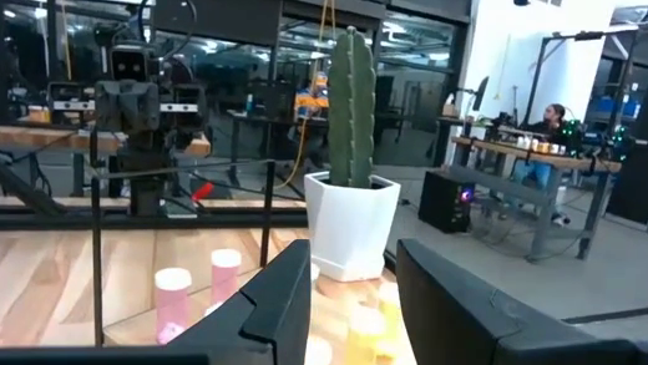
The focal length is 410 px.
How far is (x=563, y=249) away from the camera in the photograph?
3.54 meters

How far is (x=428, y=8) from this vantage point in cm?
491.7

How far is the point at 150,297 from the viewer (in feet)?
1.57

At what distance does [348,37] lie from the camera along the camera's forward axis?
0.56 m

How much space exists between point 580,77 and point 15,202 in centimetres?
463.9

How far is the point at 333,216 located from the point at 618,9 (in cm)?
529.1

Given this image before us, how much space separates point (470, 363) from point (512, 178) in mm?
4006

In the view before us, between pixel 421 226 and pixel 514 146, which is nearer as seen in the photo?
pixel 514 146

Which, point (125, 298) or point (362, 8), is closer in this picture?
point (125, 298)

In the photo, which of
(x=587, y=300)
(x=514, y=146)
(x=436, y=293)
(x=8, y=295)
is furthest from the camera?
(x=514, y=146)

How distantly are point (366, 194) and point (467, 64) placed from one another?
15.505 feet

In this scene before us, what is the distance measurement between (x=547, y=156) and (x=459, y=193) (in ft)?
2.49

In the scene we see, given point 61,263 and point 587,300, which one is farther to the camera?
point 587,300

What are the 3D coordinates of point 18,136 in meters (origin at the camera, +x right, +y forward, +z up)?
(-1.125, 1.474, 0.170)

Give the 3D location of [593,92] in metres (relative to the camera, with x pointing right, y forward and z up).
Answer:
(2.873, 4.289, 0.955)

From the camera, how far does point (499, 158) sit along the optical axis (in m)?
3.90

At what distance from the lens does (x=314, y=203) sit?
0.59m

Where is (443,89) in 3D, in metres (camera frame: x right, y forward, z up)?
(1.491, 5.080, 1.169)

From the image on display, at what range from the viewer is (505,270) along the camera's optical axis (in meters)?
2.91

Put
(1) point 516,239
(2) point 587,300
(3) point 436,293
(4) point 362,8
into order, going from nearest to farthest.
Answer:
1. (3) point 436,293
2. (2) point 587,300
3. (1) point 516,239
4. (4) point 362,8

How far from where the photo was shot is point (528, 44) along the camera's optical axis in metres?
4.52

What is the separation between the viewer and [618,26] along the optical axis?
163.56 inches

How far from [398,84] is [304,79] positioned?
1212mm
